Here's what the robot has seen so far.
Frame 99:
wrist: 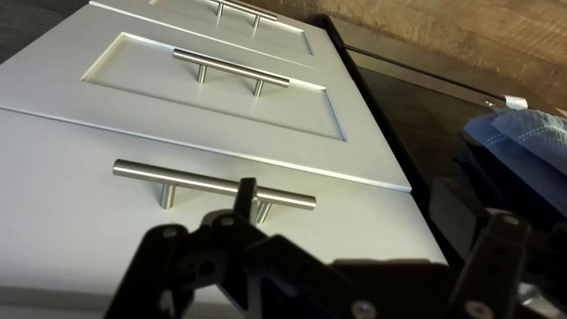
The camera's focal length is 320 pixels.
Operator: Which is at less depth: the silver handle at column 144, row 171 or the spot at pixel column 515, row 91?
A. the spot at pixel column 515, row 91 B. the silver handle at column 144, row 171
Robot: B.
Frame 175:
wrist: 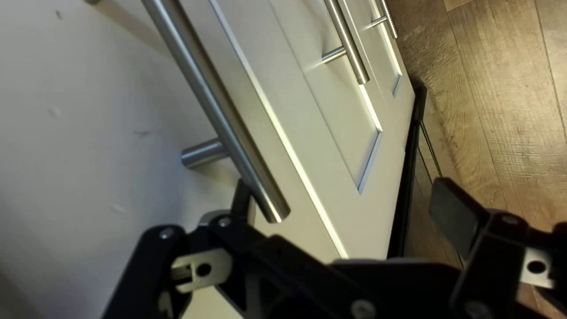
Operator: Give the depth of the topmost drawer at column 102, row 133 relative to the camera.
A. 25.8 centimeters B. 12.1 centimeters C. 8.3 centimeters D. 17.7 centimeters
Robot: B.
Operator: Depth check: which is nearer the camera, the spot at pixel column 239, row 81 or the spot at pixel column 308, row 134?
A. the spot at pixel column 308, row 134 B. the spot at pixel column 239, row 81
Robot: B.
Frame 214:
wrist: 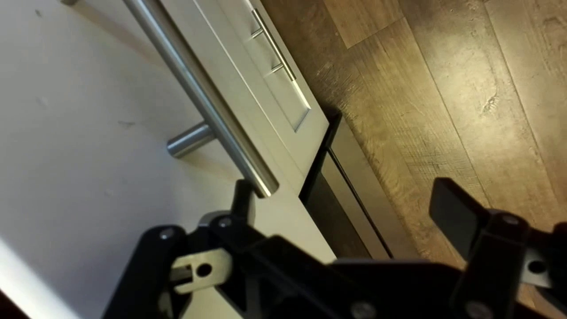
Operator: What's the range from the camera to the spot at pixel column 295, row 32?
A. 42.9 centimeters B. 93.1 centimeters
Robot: B.
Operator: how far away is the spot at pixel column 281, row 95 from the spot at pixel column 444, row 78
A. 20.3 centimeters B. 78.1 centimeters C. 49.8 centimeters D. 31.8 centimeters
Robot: C.
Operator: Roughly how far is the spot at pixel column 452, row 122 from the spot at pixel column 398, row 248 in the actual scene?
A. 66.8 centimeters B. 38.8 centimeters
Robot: B.
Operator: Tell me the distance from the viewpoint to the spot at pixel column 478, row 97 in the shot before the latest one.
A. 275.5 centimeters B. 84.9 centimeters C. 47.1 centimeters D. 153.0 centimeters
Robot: B.
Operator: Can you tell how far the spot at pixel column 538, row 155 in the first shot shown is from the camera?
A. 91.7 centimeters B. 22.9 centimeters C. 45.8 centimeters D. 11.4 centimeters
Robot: C.
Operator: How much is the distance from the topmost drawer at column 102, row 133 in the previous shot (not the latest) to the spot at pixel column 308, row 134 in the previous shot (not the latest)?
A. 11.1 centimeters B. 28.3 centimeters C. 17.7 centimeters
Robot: C.
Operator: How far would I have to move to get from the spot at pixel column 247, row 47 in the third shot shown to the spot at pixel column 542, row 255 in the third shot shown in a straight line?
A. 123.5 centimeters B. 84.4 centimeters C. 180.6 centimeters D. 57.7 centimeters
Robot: D.
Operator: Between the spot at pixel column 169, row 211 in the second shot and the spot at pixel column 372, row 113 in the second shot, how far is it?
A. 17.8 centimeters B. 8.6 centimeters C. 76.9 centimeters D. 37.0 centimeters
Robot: D.
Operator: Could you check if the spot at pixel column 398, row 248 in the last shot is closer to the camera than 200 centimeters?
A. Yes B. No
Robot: A.
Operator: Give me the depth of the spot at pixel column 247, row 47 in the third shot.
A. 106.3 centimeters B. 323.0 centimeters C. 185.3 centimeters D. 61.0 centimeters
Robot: D.
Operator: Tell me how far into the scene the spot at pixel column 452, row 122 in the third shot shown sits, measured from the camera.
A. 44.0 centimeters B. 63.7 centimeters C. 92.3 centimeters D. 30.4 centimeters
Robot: C.
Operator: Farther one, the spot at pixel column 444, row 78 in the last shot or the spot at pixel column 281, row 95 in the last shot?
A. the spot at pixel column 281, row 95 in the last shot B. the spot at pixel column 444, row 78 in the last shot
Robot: B.
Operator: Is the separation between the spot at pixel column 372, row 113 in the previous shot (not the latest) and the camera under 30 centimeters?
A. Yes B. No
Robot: B.
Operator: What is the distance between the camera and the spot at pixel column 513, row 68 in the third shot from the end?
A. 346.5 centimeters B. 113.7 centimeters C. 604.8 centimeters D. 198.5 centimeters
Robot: B.
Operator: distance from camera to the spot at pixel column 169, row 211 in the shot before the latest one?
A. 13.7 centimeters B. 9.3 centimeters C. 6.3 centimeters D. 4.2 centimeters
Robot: A.
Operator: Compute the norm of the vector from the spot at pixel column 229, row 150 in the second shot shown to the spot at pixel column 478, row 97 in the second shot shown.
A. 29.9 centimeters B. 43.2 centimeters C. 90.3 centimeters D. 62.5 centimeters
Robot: C.
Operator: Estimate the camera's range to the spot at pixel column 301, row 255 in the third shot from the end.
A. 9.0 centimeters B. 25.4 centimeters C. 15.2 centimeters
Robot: A.
